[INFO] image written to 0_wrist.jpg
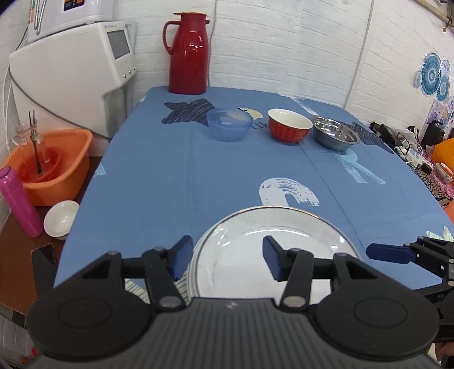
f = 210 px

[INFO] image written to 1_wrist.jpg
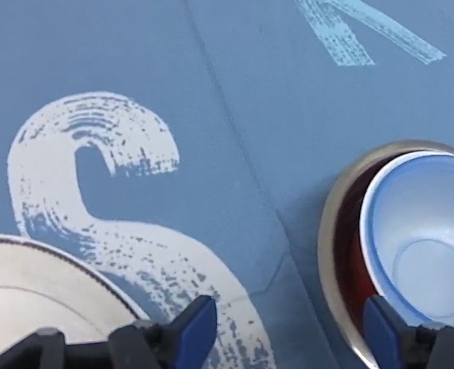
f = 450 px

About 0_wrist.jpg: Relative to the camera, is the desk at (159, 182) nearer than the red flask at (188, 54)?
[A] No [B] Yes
[B]
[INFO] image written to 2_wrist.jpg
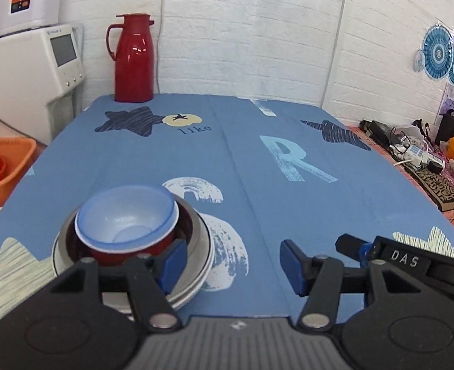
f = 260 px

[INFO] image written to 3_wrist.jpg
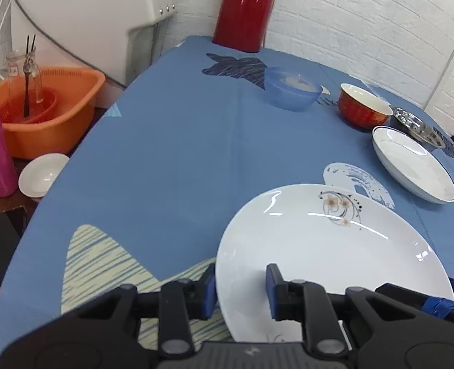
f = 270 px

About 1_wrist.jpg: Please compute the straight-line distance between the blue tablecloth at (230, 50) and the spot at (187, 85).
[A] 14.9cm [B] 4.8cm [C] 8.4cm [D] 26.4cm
[B]
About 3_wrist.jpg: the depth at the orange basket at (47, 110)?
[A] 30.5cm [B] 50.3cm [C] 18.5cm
[B]
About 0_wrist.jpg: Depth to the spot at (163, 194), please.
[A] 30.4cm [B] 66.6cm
[A]
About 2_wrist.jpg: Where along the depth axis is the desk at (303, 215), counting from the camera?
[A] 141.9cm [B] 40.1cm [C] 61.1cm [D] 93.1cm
[B]
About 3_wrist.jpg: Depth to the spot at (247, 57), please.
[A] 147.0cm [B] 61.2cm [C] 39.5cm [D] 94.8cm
[B]
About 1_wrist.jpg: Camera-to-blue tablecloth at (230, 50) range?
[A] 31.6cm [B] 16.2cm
[A]
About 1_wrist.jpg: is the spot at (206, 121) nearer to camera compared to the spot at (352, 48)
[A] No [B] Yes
[B]
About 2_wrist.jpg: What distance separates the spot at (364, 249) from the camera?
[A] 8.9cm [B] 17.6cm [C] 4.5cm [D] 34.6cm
[B]
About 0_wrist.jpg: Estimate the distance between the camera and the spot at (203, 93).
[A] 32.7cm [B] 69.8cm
[B]
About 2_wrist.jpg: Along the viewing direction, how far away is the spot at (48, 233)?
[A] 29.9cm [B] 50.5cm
[A]
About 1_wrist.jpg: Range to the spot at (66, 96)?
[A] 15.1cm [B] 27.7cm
[B]
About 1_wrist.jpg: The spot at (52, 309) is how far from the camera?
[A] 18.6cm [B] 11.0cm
[A]
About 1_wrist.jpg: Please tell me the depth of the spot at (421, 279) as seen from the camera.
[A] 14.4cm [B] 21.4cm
[B]
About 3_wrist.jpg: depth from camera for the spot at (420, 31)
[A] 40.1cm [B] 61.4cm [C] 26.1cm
[B]
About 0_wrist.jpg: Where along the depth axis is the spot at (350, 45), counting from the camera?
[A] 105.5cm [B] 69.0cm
[B]
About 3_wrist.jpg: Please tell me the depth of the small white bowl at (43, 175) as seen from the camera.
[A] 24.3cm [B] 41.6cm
[B]
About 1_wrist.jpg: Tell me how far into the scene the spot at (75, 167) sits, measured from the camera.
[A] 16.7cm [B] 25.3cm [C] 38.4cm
[B]
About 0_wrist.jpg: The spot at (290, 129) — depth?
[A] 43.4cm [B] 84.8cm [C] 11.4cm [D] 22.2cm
[A]
